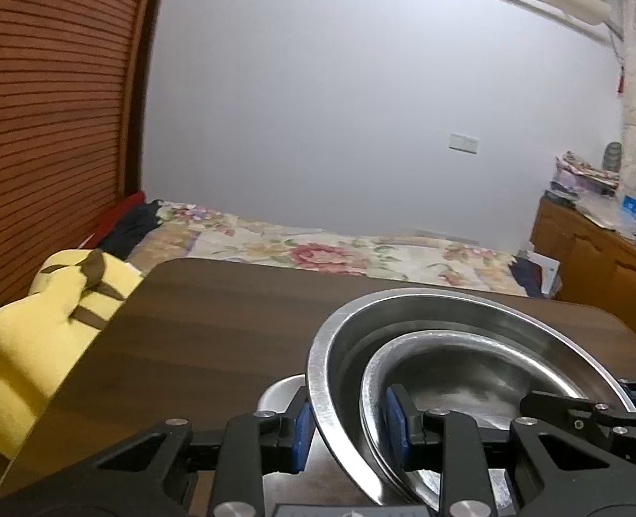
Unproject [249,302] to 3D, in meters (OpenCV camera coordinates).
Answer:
(-0.076, 0.047, 0.435)

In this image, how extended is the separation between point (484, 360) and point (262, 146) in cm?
217.1

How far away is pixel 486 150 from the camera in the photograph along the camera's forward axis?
7.188 ft

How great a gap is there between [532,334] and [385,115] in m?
2.142

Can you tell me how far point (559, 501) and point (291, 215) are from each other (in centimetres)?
233.3

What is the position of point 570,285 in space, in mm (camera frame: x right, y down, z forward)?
(1358, 112, 1842)

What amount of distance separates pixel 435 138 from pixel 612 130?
129.9cm

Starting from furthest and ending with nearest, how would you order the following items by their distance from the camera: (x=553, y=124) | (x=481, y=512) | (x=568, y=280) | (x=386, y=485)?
1. (x=553, y=124)
2. (x=568, y=280)
3. (x=386, y=485)
4. (x=481, y=512)

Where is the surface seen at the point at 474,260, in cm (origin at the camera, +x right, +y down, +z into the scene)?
(61.1, 0.1, 147.9)

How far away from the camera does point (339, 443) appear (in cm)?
11.5

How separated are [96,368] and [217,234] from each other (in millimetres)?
1099

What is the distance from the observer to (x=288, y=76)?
81.50 inches

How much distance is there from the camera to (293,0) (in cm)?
190.4

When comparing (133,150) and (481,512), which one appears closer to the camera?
(481,512)

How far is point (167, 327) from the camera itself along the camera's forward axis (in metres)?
0.369

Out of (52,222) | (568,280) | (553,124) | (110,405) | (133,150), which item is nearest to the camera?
(110,405)

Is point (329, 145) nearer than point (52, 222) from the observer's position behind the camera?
No

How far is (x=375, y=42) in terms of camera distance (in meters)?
1.992

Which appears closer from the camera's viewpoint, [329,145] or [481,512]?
[481,512]

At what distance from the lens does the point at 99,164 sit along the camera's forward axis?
1.083 m

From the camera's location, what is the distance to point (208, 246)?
125.4 cm

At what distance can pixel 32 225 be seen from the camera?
30.82 inches

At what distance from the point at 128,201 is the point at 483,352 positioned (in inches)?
51.14
